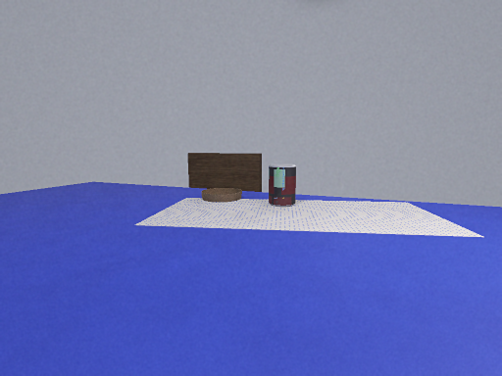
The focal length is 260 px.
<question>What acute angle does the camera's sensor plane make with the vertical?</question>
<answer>9°.</answer>
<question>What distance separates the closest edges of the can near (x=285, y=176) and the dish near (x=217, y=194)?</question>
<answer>0.098 m.</answer>
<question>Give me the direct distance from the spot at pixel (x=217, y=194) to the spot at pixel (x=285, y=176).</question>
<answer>0.277 m.</answer>
